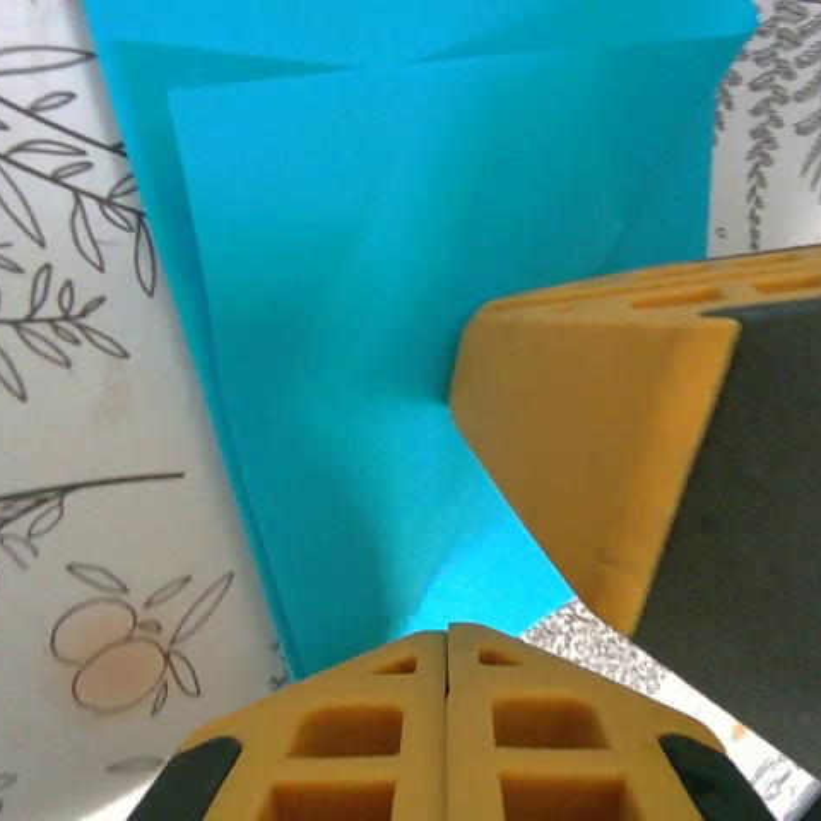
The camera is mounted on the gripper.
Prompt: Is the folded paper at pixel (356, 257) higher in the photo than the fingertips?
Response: yes

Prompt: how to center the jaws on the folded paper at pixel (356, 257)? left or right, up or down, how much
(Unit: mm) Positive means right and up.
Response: [-11, 54]

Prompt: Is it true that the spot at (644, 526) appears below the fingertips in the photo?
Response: no

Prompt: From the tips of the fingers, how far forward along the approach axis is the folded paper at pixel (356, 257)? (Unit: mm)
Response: 10

